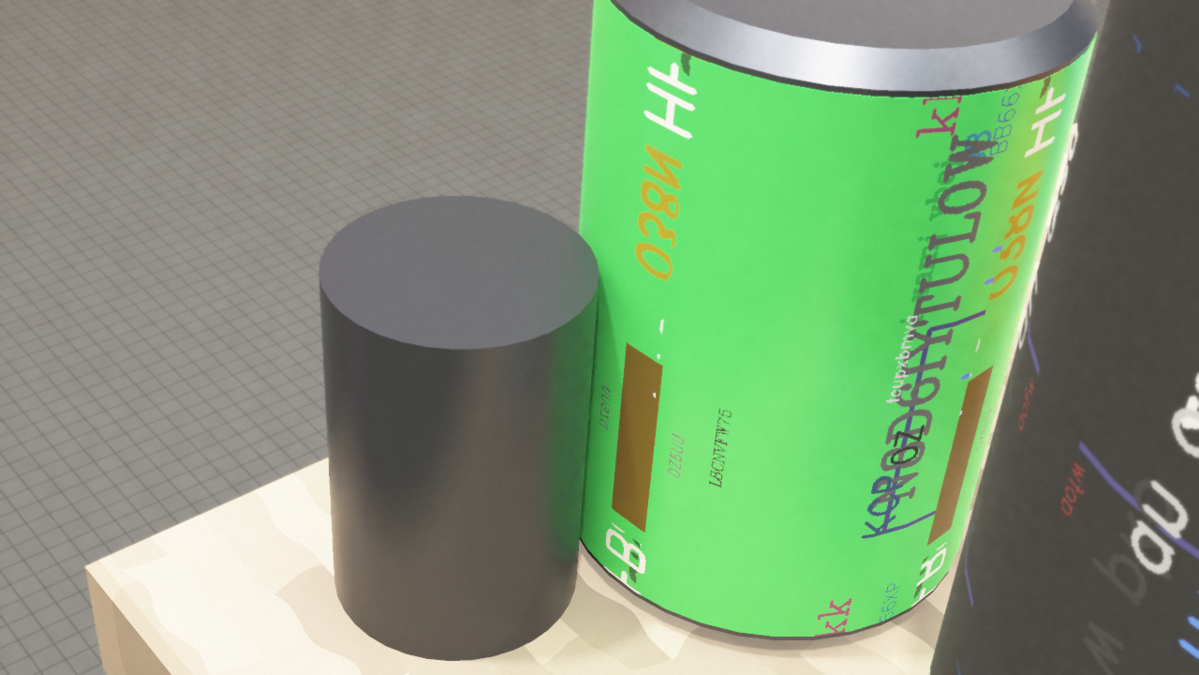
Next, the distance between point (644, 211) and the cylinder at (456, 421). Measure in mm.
I'd say 41mm.
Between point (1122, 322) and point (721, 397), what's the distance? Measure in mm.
100mm
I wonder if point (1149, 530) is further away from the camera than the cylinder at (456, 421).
no
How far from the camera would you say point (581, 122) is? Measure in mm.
Maybe 2179mm.
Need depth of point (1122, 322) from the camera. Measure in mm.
Depth: 139mm.
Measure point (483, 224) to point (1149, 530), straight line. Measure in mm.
They're about 132mm apart.
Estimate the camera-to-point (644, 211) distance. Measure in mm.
Estimated at 228mm.
